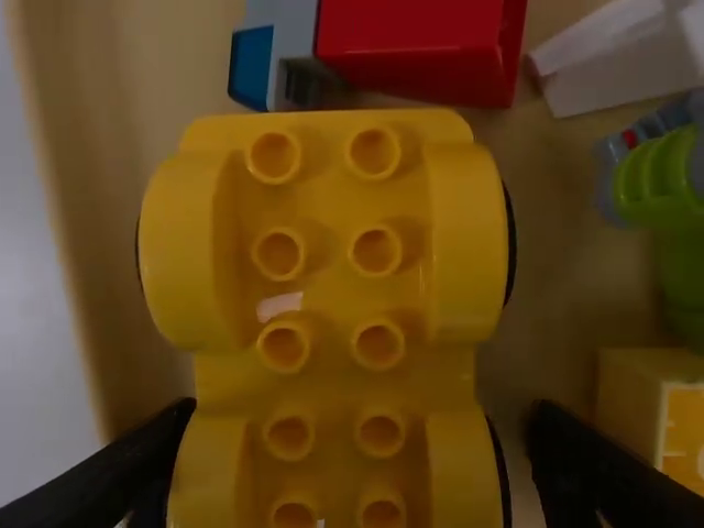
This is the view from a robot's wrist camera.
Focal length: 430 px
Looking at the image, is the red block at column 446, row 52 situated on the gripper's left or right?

Right.

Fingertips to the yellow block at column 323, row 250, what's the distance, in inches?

2 inches.

